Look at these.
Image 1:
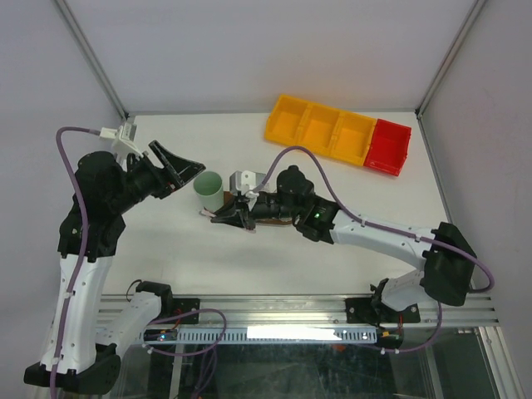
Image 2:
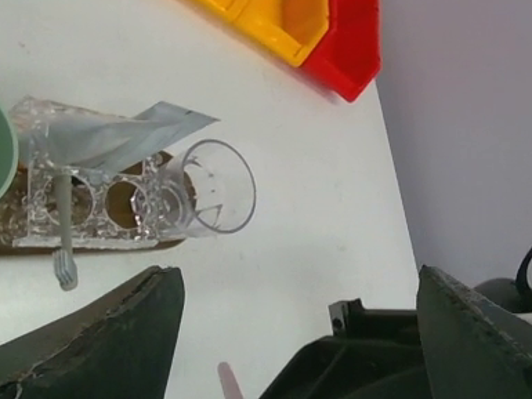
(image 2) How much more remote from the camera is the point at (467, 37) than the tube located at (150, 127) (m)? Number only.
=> 0.511
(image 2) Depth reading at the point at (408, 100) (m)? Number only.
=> 0.959
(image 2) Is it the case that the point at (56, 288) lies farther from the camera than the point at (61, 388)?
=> Yes.
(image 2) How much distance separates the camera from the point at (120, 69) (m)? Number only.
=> 0.566
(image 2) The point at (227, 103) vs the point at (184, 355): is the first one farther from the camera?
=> Yes.
